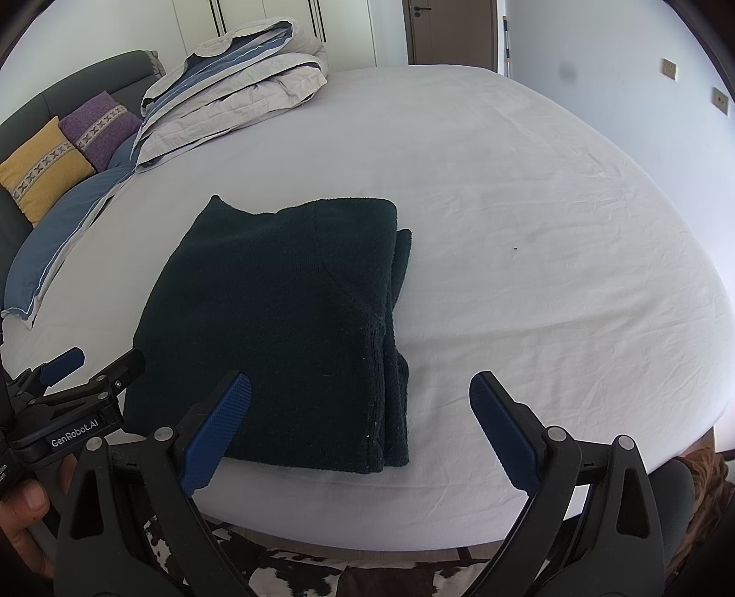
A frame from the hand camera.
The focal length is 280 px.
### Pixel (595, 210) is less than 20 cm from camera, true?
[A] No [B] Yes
A

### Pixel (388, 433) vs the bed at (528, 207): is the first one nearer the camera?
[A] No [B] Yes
B

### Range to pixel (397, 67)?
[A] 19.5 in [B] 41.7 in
B

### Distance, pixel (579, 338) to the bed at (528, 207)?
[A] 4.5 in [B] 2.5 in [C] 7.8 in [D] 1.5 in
C

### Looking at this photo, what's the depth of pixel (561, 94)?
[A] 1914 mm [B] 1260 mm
B

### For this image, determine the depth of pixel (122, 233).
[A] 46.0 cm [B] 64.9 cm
A

